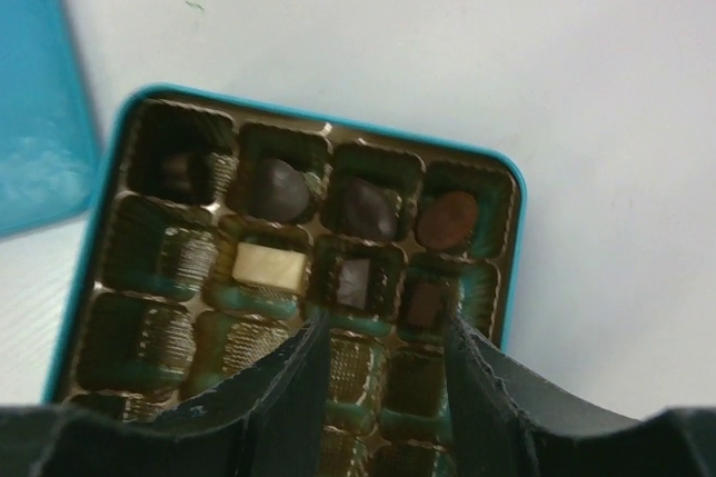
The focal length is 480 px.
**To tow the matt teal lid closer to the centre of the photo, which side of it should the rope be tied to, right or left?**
Right

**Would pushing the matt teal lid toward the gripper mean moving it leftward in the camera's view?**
No

